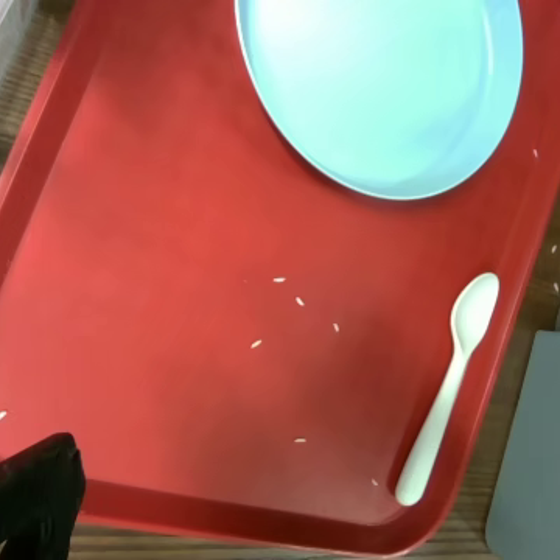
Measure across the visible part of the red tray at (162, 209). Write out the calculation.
Physical span ~ 29.9 cm
Opposite edges: (9, 155), (510, 324)
Span in pixels = sqrt((510 - 9)**2 + (324 - 155)**2) = 529 px
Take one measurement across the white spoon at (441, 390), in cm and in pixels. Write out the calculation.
Physical span ~ 15.8 cm
Opposite edges: (400, 503), (486, 273)
Span in pixels = sqrt((486 - 400)**2 + (503 - 273)**2) = 246 px
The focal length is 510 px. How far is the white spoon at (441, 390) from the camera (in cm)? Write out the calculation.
Distance = focal length * physical span / span in pixels = 510 * 15.8 / 246 = 32.8 cm
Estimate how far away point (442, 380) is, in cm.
33.4
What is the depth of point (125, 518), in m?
0.240
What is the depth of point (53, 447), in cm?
8.7
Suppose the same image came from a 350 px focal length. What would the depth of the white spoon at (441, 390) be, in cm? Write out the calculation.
Distance = focal length * physical span / span in pixels = 350 * 15.8 / 246 = 22.5 cm
